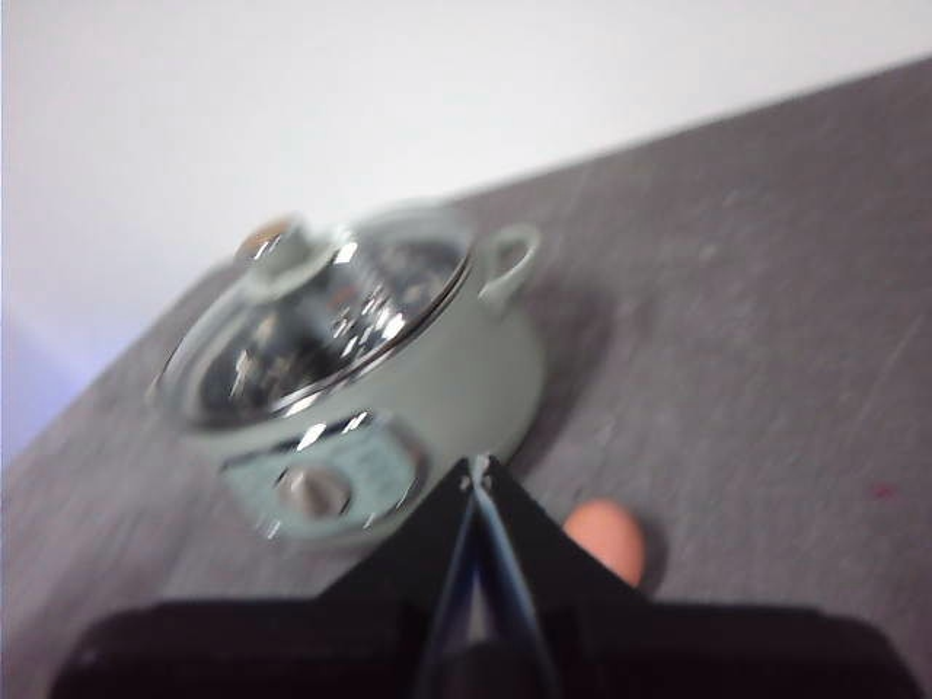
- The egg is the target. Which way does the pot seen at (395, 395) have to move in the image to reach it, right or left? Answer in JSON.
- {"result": "right"}
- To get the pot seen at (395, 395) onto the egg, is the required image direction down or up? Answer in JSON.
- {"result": "down"}
